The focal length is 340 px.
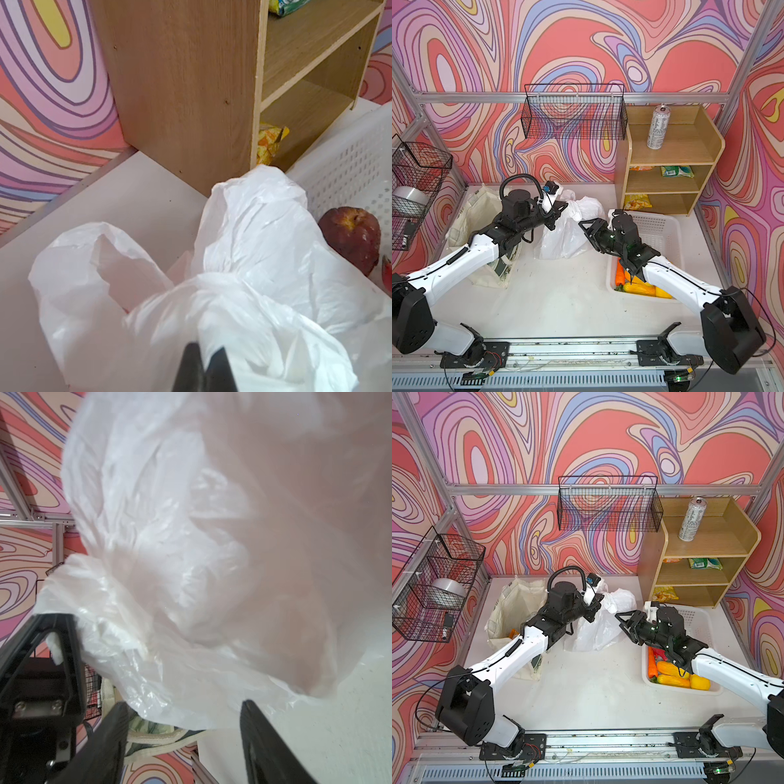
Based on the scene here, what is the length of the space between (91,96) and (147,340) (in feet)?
1.52

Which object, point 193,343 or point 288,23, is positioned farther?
point 288,23

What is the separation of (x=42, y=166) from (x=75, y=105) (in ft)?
0.32

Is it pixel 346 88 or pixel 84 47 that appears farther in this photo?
pixel 346 88

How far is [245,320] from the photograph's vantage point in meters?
0.11

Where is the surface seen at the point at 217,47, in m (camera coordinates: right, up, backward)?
(0.021, 0.133, -0.316)

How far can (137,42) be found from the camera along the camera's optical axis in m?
0.40

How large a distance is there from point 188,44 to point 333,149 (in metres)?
0.20

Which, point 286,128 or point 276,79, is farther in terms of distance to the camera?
point 286,128

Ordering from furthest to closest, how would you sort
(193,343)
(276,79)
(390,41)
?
(390,41)
(276,79)
(193,343)

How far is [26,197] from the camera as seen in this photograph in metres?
0.51

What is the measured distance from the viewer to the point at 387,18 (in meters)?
0.57

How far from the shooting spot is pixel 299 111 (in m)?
0.57

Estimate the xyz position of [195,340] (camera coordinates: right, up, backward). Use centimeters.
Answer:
(0.0, -3.9, -10.1)

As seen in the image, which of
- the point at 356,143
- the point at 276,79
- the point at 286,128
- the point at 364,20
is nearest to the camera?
the point at 276,79

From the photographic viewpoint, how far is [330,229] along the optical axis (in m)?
0.35

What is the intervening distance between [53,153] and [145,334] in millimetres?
454

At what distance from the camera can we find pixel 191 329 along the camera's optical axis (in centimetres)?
10.3

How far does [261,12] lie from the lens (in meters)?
0.27

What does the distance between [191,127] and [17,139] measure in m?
0.24

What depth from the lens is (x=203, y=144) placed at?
0.42m

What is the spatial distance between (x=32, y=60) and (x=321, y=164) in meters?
0.37

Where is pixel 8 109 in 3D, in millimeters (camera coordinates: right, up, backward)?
(-238, 103, -431)
